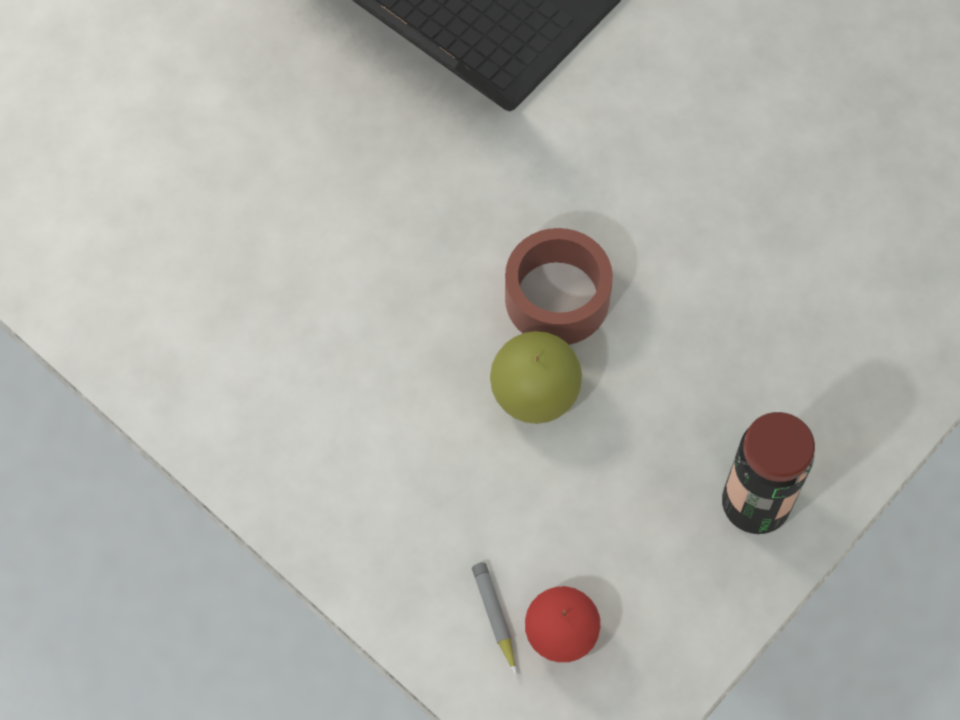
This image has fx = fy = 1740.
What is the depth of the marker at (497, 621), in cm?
151.9
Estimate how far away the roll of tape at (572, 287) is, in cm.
159.5
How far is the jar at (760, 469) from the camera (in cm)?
142.6
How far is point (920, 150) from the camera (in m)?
1.711
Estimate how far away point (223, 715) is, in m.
2.283
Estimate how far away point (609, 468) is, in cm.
157.9
